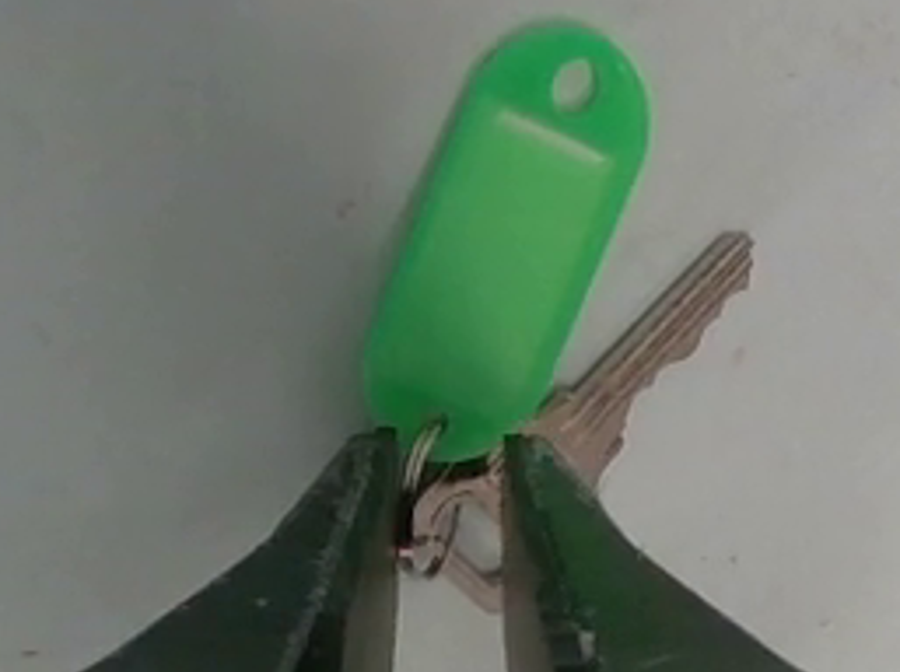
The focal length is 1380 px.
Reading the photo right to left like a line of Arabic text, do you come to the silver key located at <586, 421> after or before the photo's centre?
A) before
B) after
A)
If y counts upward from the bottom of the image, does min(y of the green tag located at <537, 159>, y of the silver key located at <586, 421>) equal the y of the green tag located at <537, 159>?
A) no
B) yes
A)
